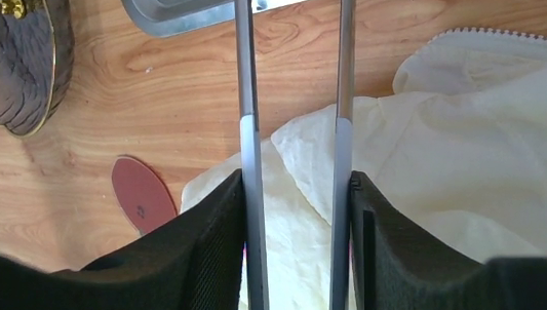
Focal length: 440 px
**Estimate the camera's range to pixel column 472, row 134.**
Maybe 16.2cm.

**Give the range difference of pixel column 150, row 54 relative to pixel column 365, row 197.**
The gap is 22.0cm.

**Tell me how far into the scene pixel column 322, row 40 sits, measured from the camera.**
The depth is 23.9cm.

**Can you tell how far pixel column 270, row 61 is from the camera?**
The depth is 26.7cm.

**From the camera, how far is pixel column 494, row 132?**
It's roughly 16.3cm from the lens.

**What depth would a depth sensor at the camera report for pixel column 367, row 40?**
It's 22.3cm away.

